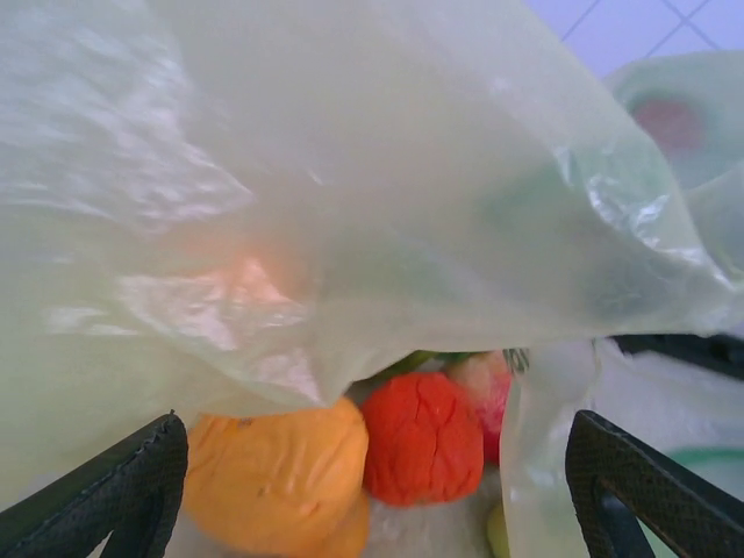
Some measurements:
For someone standing opposite the camera and facing it, is the dimpled orange at [274, 471] to their right or left of the pinkish fruit at [494, 388]?
Answer:
Right
Measured horizontally, which is nearer the left border of the photo: the ridged red-orange fruit at [424, 436] or the dimpled orange at [274, 471]?
Answer:
The dimpled orange
Poking the pinkish fruit at [494, 388] so it moves away from the image's vertical centre line: right or left side?
Answer:
Left
